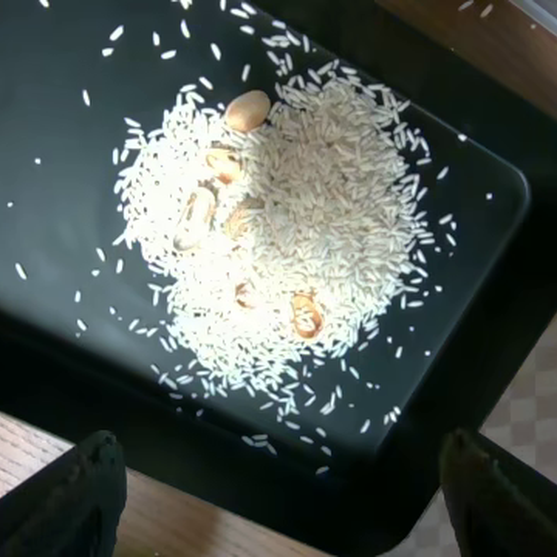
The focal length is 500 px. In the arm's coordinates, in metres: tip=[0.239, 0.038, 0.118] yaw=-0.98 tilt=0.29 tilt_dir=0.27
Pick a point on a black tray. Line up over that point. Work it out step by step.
Black tray: at (348, 511)
Spot straight below the gripper: (250, 304)
Gap right in the picture: about 0.044 m
Gap up in the picture: about -0.094 m
Picture right, in the arm's axes = (cos(yaw), sin(yaw)) = (cos(-0.98), sin(-0.98)) = (0.557, -0.830)
Picture up, in the arm's axes = (-sin(yaw), cos(yaw)) = (0.830, 0.557)
Move = gap right * picture right + gap up * picture up = 0.044 * (0.557, -0.830) + (-0.094) * (0.830, 0.557) = (-0.054, -0.089) m
New position = tip + move = (0.239, 0.038) + (-0.054, -0.089) = (0.185, -0.051) m
Length of the move = sqrt((-0.054)^2 + (-0.089)^2) = 0.104 m
Lined up before the move (within 0.02 m)? 0.104 >= 0.02, so no
